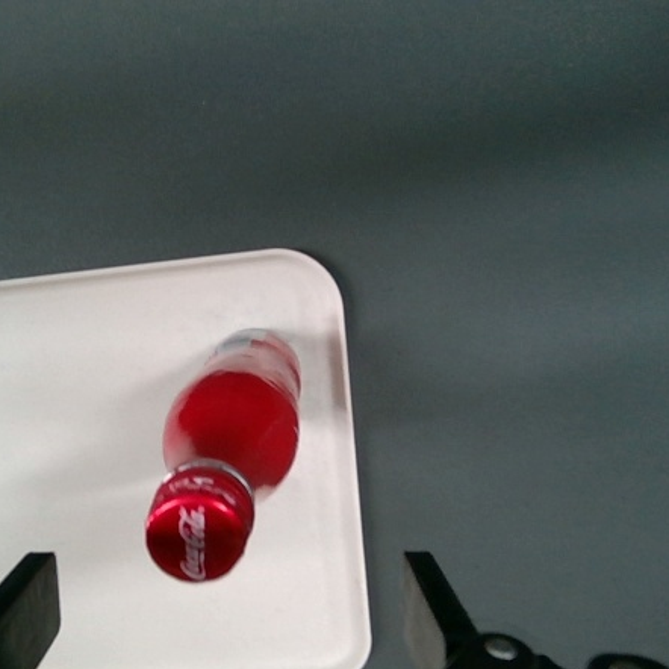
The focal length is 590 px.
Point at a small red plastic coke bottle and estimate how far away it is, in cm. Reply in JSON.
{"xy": [230, 438], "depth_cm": 18.6}
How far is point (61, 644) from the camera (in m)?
0.361
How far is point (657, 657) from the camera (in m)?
0.350
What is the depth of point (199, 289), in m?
0.314
